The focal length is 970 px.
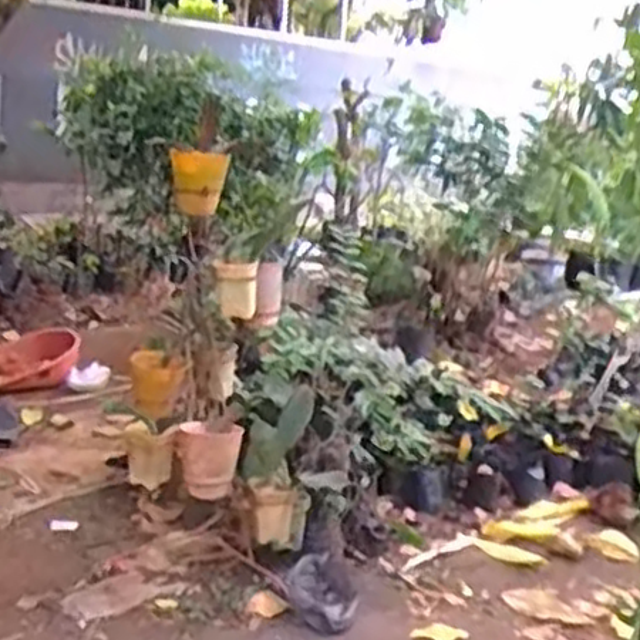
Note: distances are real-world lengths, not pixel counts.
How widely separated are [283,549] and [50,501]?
2.311ft

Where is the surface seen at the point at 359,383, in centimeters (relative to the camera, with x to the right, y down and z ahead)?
(8.7, 14.2, 219.1)

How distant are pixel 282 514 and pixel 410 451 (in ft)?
2.013

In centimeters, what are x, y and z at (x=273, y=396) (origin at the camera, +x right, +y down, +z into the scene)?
(-11.2, 18.4, 235.4)

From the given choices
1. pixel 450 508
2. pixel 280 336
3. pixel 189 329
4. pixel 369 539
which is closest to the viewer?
pixel 189 329

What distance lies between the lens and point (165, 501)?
2097 millimetres

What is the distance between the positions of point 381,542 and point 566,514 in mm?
503

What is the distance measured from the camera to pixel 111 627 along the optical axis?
1705mm

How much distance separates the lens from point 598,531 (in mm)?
2204

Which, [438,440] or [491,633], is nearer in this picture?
[491,633]

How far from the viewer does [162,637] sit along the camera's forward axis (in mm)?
1686

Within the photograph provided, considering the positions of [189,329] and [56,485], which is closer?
[189,329]

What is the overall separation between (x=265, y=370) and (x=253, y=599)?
0.759 metres

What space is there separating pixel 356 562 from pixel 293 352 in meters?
0.697

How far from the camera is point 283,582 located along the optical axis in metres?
1.815

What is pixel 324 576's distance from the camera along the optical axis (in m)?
1.838

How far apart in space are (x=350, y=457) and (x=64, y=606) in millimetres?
664

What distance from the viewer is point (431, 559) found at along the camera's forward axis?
2.034 meters

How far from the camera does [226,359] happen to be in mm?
1839

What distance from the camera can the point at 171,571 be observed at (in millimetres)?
1880

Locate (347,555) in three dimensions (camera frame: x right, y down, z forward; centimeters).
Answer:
(5.4, 46.1, 192.5)

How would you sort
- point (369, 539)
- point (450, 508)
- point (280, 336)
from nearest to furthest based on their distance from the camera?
point (369, 539) < point (450, 508) < point (280, 336)

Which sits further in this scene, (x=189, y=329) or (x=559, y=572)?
(x=559, y=572)
